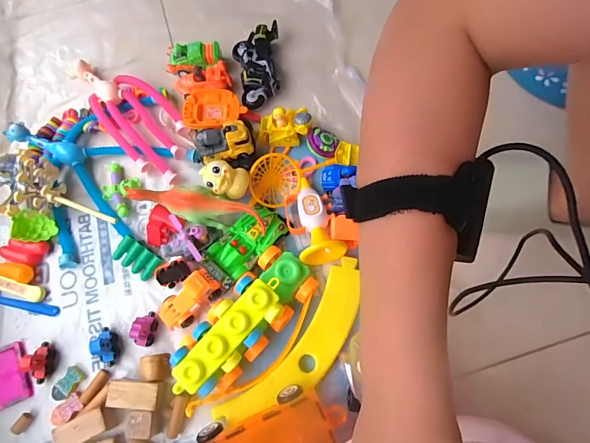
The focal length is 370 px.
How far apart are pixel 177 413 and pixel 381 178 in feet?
1.310

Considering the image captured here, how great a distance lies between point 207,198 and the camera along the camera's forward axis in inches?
18.67

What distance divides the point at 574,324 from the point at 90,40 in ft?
2.905

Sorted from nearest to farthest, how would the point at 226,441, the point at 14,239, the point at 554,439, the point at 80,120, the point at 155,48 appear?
1. the point at 226,441
2. the point at 554,439
3. the point at 14,239
4. the point at 80,120
5. the point at 155,48

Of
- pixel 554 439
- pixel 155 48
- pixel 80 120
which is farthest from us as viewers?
pixel 155 48

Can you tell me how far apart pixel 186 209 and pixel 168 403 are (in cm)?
24.2

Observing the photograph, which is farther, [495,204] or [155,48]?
[155,48]

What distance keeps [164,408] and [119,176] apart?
1.093ft

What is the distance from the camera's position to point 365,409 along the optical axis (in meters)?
0.199

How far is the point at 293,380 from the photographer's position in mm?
443

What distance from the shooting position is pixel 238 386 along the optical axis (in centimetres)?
45.8

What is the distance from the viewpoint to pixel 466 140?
7.94 inches

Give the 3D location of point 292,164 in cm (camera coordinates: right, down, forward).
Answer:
(-0.5, -8.3, 53.5)

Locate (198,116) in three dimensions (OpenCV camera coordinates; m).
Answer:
(-0.150, -0.163, 0.570)

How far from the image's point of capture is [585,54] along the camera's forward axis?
17.0 cm

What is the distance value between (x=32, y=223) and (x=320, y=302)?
43.4 cm

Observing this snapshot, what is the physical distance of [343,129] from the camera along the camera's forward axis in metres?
0.579

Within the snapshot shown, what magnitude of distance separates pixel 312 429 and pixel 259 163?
0.338 meters

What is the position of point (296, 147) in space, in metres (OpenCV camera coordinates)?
(0.003, -0.113, 0.563)

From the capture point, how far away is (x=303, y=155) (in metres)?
0.562

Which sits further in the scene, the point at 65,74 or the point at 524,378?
the point at 65,74

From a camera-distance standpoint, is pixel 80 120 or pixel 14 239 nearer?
pixel 14 239

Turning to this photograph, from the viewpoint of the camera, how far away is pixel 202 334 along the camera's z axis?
43.3cm
